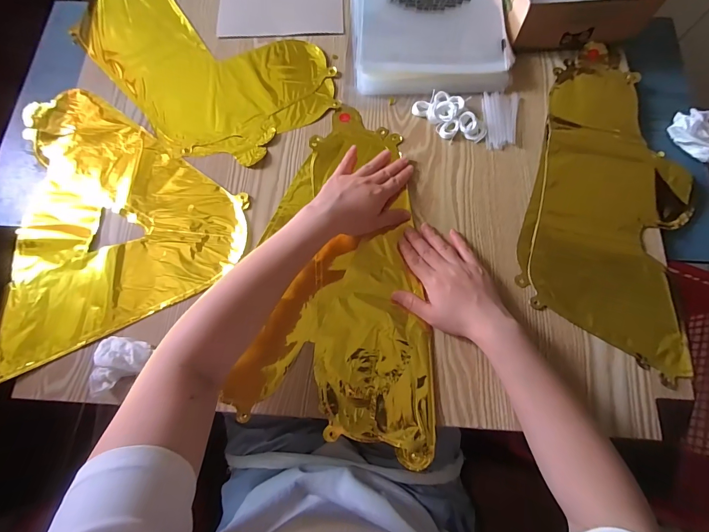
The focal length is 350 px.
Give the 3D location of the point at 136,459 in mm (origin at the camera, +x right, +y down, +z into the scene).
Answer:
(-147, 131, 238)

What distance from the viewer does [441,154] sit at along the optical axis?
479mm

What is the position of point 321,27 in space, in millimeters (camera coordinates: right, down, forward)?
(-51, -375, 551)

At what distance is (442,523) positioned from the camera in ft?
1.557

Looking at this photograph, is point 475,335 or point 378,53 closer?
point 475,335

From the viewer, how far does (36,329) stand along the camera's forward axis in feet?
1.401

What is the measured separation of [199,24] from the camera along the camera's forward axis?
1.805 ft

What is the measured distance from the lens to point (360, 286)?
0.432 metres

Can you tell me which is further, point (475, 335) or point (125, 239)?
point (125, 239)

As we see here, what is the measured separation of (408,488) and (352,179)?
1.385 feet

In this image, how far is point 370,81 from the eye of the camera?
19.87 inches

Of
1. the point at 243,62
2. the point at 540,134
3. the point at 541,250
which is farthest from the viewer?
the point at 243,62

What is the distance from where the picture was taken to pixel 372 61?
0.507 meters

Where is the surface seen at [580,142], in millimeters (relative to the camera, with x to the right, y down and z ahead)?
(301, -164, 468)

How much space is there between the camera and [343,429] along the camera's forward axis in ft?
1.251

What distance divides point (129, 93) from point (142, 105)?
0.104ft

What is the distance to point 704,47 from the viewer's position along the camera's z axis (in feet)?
3.893

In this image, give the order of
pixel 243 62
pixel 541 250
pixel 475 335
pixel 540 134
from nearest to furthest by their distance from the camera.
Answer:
pixel 475 335
pixel 541 250
pixel 540 134
pixel 243 62

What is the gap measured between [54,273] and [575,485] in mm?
622

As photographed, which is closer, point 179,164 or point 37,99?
point 179,164

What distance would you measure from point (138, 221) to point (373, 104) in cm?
35.8

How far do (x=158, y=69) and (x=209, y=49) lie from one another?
0.082m

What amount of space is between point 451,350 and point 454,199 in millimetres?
194
